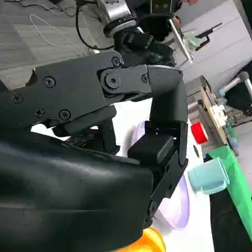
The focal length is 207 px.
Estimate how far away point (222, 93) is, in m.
2.708
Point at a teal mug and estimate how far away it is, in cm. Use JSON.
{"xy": [209, 177], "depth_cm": 55.3}
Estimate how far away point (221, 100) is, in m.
2.834
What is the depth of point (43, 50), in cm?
131.9
